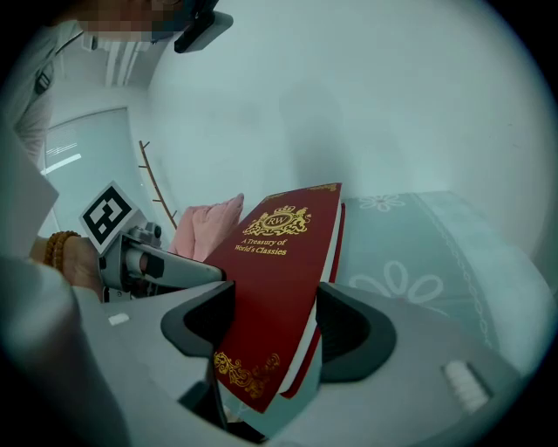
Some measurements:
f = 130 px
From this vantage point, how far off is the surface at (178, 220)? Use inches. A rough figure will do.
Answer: 53 inches
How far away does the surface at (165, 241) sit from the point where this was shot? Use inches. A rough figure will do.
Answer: 51 inches
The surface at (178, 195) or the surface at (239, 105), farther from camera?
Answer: The surface at (178, 195)
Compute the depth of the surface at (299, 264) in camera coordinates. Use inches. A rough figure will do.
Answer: 4 inches
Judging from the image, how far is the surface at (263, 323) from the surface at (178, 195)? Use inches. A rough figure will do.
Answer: 64 inches
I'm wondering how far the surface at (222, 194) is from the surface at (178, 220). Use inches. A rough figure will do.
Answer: 38 inches
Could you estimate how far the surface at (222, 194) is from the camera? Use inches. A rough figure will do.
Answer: 33 inches
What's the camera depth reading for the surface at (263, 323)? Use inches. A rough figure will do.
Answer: 3 inches
